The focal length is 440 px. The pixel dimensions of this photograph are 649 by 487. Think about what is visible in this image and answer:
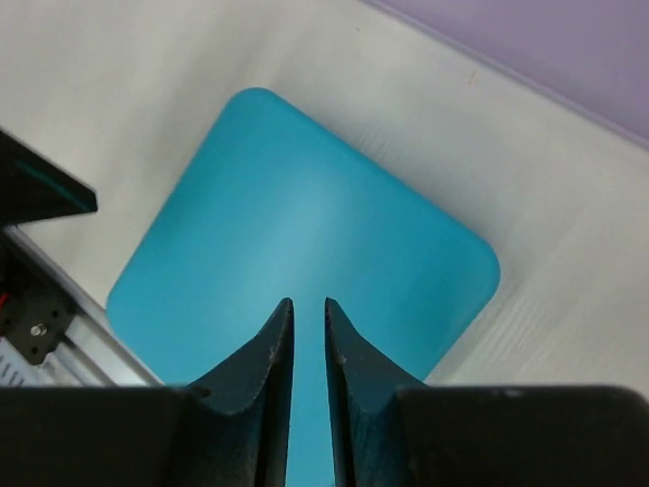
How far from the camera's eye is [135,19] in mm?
354

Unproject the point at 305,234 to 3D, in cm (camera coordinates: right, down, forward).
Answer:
(-1.1, -0.5, 24.0)

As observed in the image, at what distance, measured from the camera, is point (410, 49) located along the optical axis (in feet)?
0.957

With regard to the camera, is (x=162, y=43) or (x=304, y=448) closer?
(x=304, y=448)

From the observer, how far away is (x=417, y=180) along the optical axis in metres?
0.290

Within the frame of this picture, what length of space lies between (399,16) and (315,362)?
0.747ft

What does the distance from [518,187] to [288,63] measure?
18.0 centimetres

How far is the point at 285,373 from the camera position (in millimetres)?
109

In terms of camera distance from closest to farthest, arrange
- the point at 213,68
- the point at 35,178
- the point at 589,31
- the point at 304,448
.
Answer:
1. the point at 35,178
2. the point at 304,448
3. the point at 589,31
4. the point at 213,68

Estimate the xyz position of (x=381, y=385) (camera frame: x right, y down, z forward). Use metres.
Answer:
(0.010, 0.026, 0.079)

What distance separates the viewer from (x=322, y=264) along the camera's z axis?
23.7cm

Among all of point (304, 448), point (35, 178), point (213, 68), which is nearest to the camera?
point (35, 178)

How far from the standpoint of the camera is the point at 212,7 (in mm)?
334

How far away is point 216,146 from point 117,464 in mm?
240

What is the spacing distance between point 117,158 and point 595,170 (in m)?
0.348

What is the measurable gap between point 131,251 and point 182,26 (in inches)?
7.28

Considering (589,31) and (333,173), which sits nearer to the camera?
(333,173)

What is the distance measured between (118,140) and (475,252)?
0.973 feet

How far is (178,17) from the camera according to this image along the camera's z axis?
1.122 feet

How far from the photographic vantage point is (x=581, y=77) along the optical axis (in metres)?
0.262

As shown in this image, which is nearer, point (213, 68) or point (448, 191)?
point (448, 191)

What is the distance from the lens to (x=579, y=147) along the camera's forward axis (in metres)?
0.263

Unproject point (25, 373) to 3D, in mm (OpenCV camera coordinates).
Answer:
(-271, 118, 382)
